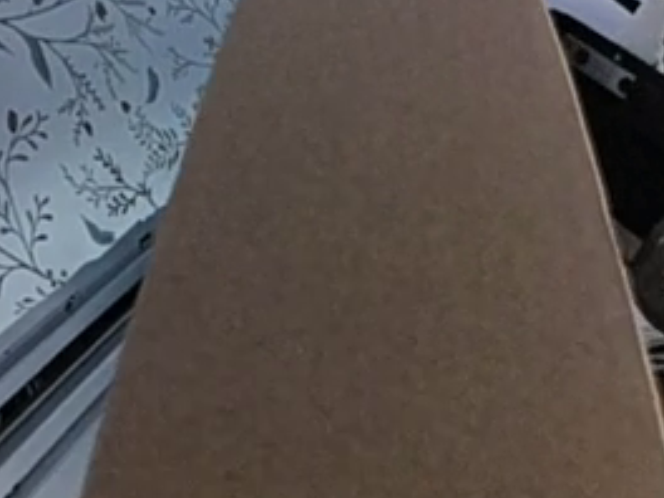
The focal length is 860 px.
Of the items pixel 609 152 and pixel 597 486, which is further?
pixel 609 152

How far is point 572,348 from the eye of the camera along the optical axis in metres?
0.077

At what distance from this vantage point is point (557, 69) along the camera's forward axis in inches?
4.36

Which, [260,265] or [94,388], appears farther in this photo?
[94,388]

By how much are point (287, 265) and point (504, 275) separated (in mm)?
22

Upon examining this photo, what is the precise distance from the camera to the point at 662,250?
0.649ft

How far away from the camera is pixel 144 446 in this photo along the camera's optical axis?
7.3 centimetres

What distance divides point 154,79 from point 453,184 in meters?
0.439

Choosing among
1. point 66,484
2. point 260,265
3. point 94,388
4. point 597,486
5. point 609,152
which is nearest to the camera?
point 597,486

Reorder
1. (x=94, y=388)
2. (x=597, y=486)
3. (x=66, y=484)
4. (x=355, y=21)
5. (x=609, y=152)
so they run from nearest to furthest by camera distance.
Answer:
1. (x=597, y=486)
2. (x=355, y=21)
3. (x=609, y=152)
4. (x=66, y=484)
5. (x=94, y=388)

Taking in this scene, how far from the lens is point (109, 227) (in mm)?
434

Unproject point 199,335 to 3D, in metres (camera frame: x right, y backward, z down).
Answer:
(-0.013, -0.082, 0.008)

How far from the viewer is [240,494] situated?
0.225 ft

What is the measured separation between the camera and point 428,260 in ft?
0.285

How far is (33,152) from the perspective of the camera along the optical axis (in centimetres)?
38.7

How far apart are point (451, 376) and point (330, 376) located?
11mm

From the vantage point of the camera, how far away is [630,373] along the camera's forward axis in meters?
0.075

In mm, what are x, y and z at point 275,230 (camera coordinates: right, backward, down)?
(-6, -92, -2)

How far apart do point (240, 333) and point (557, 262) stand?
0.107ft

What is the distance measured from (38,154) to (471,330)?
0.348m

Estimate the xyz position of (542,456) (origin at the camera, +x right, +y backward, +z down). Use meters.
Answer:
(0.017, -0.069, 0.018)

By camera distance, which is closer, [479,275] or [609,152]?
[479,275]

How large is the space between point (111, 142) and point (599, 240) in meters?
0.397
